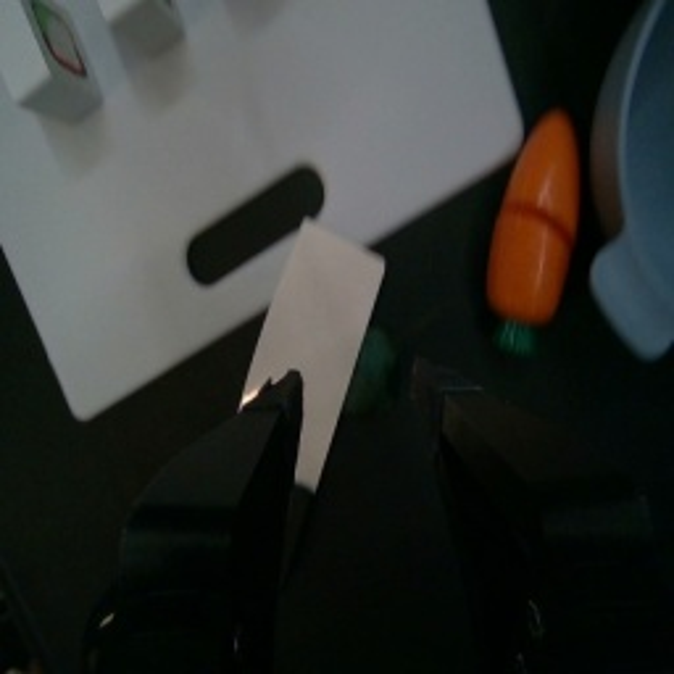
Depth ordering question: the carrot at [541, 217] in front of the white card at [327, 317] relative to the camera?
yep
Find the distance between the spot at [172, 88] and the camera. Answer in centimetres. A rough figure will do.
approx. 23 cm
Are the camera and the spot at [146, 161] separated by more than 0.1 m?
yep
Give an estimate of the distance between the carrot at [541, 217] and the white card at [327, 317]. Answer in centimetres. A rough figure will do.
approx. 11 cm
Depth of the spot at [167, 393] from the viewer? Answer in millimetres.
approx. 243 mm
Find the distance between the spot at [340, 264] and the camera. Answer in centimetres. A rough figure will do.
approx. 23 cm
